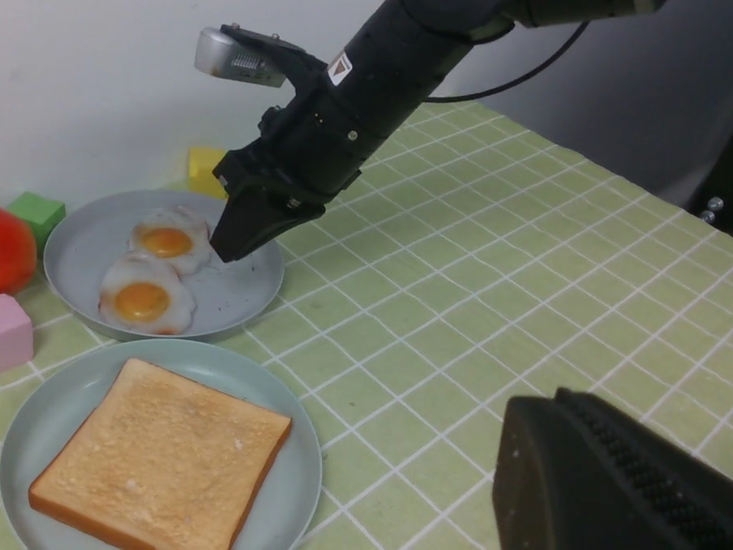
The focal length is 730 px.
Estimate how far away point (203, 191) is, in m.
0.716
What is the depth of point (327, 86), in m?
0.429
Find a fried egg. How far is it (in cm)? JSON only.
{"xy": [146, 303], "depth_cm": 57.7}
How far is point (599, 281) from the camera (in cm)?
72.9
